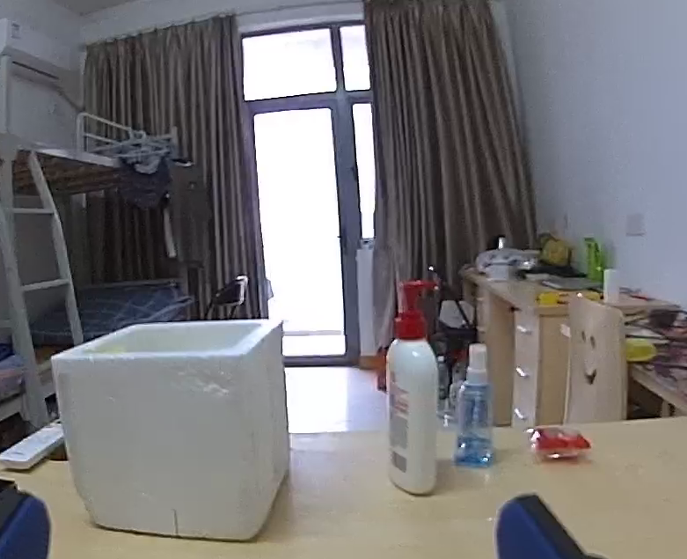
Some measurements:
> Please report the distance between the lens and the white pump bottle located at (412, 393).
~46.2 cm.
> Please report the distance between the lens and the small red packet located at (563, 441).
~51.5 cm.
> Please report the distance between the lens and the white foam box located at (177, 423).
~38.2 cm.
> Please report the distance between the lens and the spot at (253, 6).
~369.6 cm.
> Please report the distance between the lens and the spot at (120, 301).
~333.7 cm.
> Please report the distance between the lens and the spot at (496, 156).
~356.6 cm.
